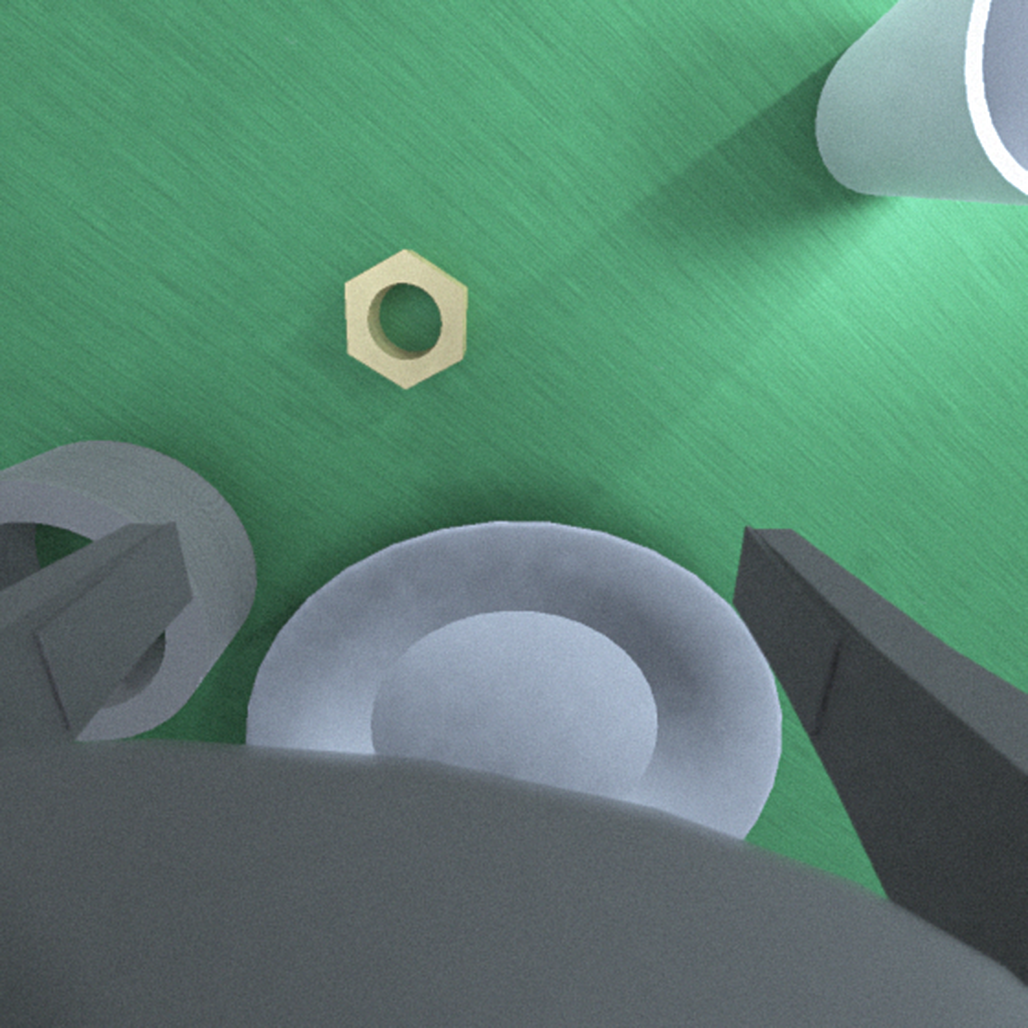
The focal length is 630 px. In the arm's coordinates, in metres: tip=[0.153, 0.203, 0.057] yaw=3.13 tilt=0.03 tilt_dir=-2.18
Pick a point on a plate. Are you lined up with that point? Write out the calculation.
Plate: pixel (533, 670)
Spot straight below the gripper: (484, 406)
Gap right in the picture: about 0.020 m
Gap up in the picture: about -0.118 m
Picture right, in the arm's axes = (cos(yaw), sin(yaw)) = (cos(3.13), sin(3.13)) = (-1.000, 0.012)
Picture up, in the arm's axes = (-sin(yaw), cos(yaw)) = (-0.012, -1.000)
Move = gap right * picture right + gap up * picture up = 0.020 * (-1.000, 0.012) + (-0.118) * (-0.012, -1.000) = (-0.019, 0.118) m
Goal = tip + move = (0.153, 0.203) + (-0.019, 0.118) = (0.134, 0.321) m
Length of the move = sqrt((-0.019)^2 + 0.118^2) = 0.120 m
Lined up (within 0.02 m)? 0.120 >= 0.02, so no
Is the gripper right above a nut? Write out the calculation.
Nut: pixel (373, 336)
Spot straight below the gripper: (484, 406)
Gap right in the picture: about -0.037 m
Gap up in the picture: about 0.028 m
Picture right, in the arm's axes = (cos(yaw), sin(yaw)) = (cos(3.13), sin(3.13)) = (-1.000, 0.012)
Picture up, in the arm's axes = (-sin(yaw), cos(yaw)) = (-0.012, -1.000)
Move = gap right * picture right + gap up * picture up = -0.037 * (-1.000, 0.012) + 0.028 * (-0.012, -1.000) = (0.037, -0.028) m
Goal = tip + move = (0.153, 0.203) + (0.037, -0.028) = (0.190, 0.175) m
Length of the move = sqrt(0.037^2 + (-0.028)^2) = 0.046 m
Lined up (within 0.02 m)? 0.046 >= 0.02, so no
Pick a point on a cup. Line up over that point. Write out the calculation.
Cup: pixel (933, 103)
Spot straight below the gripper: (484, 406)
Gap right in the picture: about 0.102 m
Gap up in the picture: about 0.085 m
Picture right, in the arm's axes = (cos(yaw), sin(yaw)) = (cos(3.13), sin(3.13)) = (-1.000, 0.012)
Picture up, in the arm's axes = (-sin(yaw), cos(yaw)) = (-0.012, -1.000)
Move = gap right * picture right + gap up * picture up = 0.102 * (-1.000, 0.012) + 0.085 * (-0.012, -1.000) = (-0.103, -0.084) m
Goal = tip + move = (0.153, 0.203) + (-0.103, -0.084) = (0.050, 0.119) m
Length of the move = sqrt((-0.103)^2 + (-0.084)^2) = 0.133 m
Already lined up (within 0.02 m)? 0.133 >= 0.02, so no
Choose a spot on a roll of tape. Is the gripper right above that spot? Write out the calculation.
Roll of tape: pixel (107, 502)
Spot straight below the gripper: (484, 406)
Gap right in the picture: about -0.121 m
Gap up in the picture: about -0.021 m
Picture right, in the arm's axes = (cos(yaw), sin(yaw)) = (cos(3.13), sin(3.13)) = (-1.000, 0.012)
Picture up, in the arm's axes = (-sin(yaw), cos(yaw)) = (-0.012, -1.000)
Move = gap right * picture right + gap up * picture up = -0.121 * (-1.000, 0.012) + (-0.021) * (-0.012, -1.000) = (0.121, 0.020) m
Goal = tip + move = (0.153, 0.203) + (0.121, 0.020) = (0.274, 0.223) m
Length of the move = sqrt(0.121^2 + 0.020^2) = 0.123 m
Lined up (within 0.02 m)? 0.123 >= 0.02, so no
